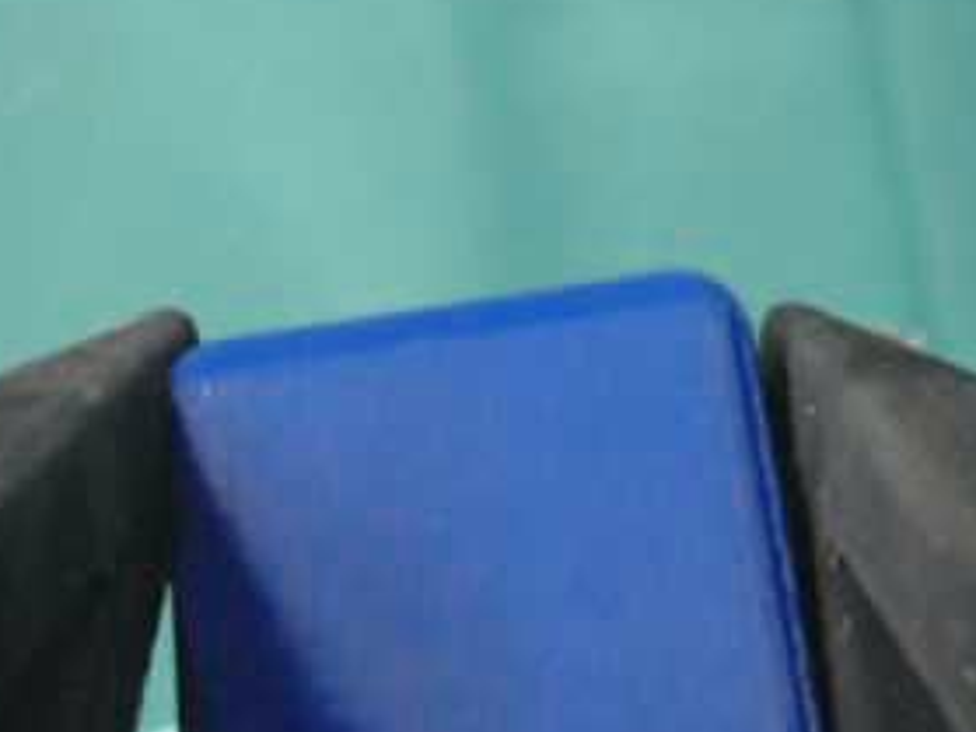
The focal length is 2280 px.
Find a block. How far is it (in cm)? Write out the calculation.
Pixel: (491, 576)
Edge pixels: (177, 635), (780, 549)
Size in the image = √((780 − 177)² + (635 − 549)²) = 609 px
Real size ≈ 3.8 cm
Depth = focal length × real size ÷ size in the image = 2280 × 3.8 ÷ 609 = 14.2 cm
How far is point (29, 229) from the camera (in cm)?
42.0
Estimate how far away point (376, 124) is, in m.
0.439
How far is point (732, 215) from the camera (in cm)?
44.3
